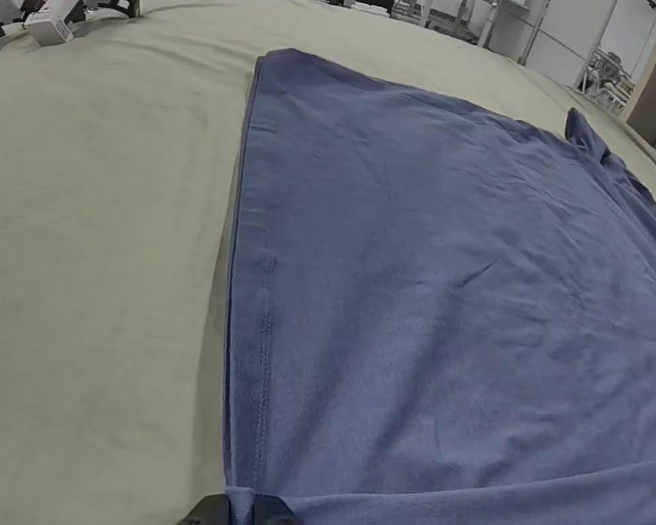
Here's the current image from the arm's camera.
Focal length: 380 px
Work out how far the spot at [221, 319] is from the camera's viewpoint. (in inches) 6.6 in
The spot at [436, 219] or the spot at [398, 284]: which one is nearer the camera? the spot at [398, 284]
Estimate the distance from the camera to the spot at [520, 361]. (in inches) 8.0 in
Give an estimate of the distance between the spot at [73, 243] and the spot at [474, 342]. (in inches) 9.1 in
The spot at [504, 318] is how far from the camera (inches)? 8.6 in
